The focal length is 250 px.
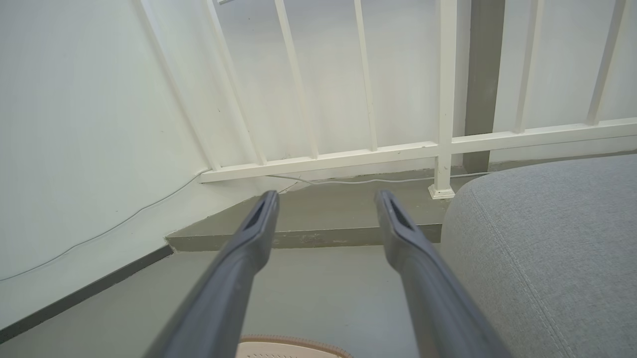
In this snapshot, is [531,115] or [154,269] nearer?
[531,115]

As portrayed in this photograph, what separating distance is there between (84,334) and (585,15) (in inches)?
63.55

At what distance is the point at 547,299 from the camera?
224 millimetres

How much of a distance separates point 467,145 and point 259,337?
709 mm

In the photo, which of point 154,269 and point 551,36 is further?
point 154,269

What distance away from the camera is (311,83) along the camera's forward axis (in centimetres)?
92.9

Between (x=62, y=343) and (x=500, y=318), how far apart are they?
3.594ft

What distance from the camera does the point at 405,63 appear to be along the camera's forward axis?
842mm

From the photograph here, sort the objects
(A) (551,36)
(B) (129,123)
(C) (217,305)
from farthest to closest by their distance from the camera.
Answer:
(B) (129,123), (A) (551,36), (C) (217,305)

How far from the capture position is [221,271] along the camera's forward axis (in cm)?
6.9

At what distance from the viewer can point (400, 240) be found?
8.2 cm

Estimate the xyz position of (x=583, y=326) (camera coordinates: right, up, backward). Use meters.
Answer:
(0.221, -0.125, -0.191)

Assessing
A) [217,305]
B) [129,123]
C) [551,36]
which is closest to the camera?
[217,305]

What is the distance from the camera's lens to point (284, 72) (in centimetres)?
91.7

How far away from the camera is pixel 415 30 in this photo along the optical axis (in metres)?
0.788

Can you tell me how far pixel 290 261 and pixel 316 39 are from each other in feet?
2.506

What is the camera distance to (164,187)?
0.871m

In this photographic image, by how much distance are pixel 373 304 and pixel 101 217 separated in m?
0.899

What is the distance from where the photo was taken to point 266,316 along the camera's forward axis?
2.063 feet

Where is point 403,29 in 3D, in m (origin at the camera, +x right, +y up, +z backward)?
(0.278, 0.489, -0.792)

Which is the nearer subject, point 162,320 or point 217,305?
point 217,305

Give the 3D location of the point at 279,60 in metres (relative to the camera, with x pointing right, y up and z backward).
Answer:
(-0.147, 0.438, -0.900)

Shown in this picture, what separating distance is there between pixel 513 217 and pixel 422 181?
0.596 metres
